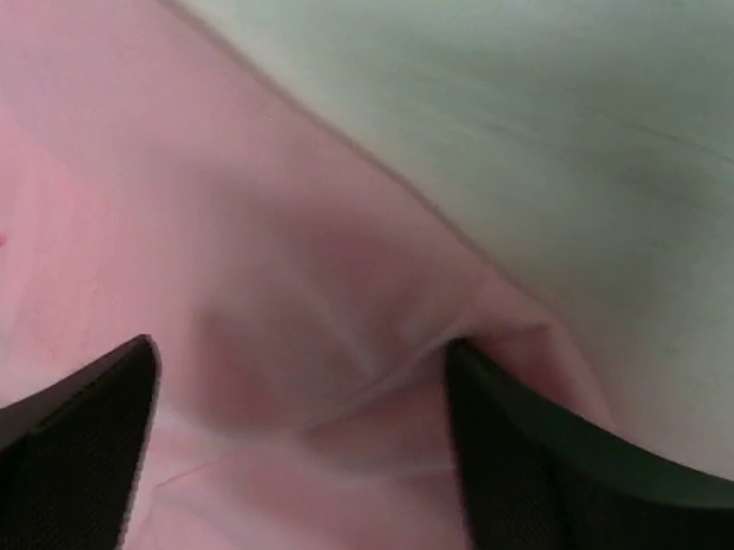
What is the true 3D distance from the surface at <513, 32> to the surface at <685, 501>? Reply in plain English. Looks like 0.085 meters.
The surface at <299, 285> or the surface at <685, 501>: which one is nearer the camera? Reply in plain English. It's the surface at <685, 501>.
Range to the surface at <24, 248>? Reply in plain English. 0.189 meters or so.
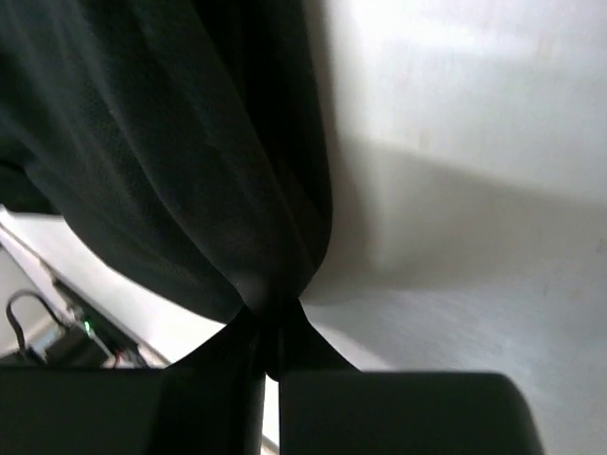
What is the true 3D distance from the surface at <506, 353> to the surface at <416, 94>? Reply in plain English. Looks like 0.065 meters.
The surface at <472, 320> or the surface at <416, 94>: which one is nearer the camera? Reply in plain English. It's the surface at <416, 94>.
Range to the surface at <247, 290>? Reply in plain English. 0.113 meters or so.
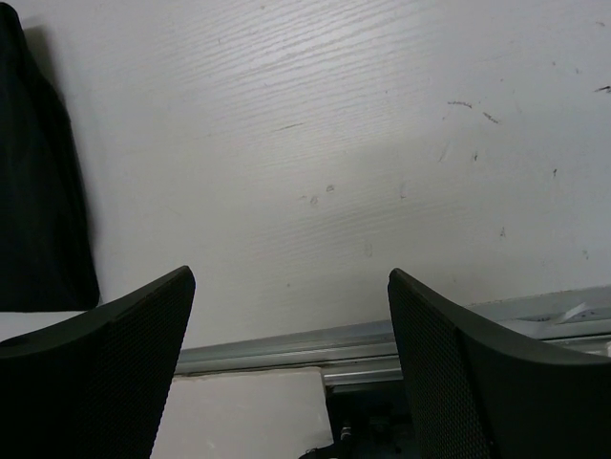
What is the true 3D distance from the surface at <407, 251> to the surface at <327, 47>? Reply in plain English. Looks like 0.151 meters.
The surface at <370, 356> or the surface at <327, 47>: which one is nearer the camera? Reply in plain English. It's the surface at <327, 47>.
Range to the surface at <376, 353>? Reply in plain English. 0.298 meters or so.
